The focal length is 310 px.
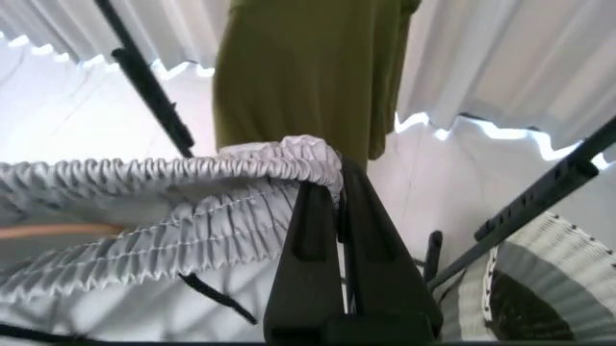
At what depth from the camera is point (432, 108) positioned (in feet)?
4.278

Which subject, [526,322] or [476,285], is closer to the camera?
[476,285]

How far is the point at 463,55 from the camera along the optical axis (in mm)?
1059

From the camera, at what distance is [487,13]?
921 millimetres

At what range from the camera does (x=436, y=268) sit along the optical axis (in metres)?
1.029

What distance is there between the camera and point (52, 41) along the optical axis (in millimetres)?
1597

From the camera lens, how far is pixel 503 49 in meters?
1.021

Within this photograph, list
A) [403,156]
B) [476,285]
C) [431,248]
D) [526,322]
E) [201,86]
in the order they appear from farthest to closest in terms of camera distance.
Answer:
[201,86] > [403,156] > [431,248] > [526,322] > [476,285]

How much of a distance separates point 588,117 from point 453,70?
53.2 centimetres

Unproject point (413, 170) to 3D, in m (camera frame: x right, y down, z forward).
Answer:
(0.437, -0.012, 1.274)

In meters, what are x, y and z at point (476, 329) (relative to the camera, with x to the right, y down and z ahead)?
(0.322, 0.293, 0.586)

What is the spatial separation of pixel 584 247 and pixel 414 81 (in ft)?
2.570

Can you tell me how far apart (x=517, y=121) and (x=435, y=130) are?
0.316 metres

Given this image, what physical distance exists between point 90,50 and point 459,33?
5.675 ft

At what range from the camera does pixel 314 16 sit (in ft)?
1.065

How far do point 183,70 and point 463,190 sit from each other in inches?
57.56

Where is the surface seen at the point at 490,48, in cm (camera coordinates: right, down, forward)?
(59.6, -40.3, 100.4)

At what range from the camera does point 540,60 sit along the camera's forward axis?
100.1cm

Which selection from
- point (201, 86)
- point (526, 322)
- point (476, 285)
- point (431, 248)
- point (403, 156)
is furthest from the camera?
point (201, 86)

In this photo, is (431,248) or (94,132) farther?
(94,132)

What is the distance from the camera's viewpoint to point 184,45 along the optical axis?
5.005 feet

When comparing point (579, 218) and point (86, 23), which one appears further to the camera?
point (86, 23)

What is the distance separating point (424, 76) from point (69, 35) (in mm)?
1690
